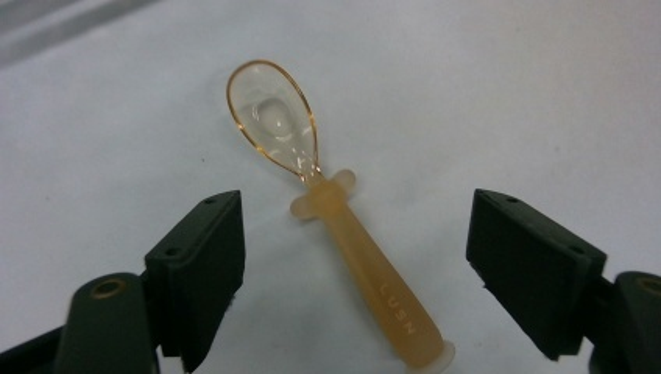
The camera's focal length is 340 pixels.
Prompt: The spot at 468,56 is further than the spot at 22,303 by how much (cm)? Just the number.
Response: 2.8

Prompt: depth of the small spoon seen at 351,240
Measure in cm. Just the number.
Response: 13.1

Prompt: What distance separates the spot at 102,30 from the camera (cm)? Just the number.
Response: 13.2

